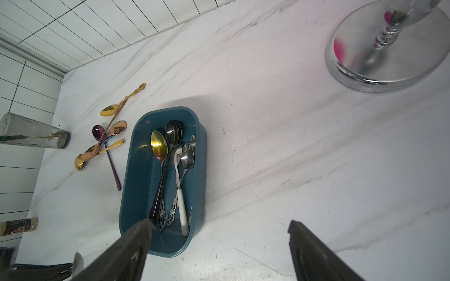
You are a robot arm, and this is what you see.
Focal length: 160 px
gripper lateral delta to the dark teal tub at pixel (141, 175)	left by 0.172 m
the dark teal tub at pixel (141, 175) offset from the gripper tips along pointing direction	0.215 m
